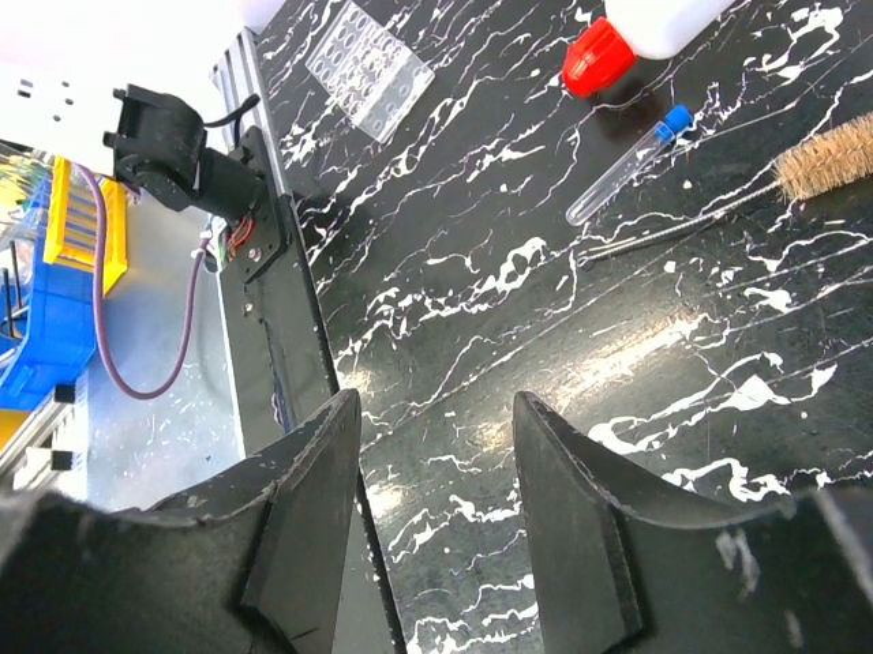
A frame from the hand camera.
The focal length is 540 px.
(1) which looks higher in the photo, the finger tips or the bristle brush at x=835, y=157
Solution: In the photo, the bristle brush at x=835, y=157 appears higher than the finger tips.
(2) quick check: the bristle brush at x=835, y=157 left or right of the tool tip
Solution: The bristle brush at x=835, y=157? right.
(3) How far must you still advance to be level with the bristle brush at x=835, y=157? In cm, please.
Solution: About 13.4 centimeters along the axis.
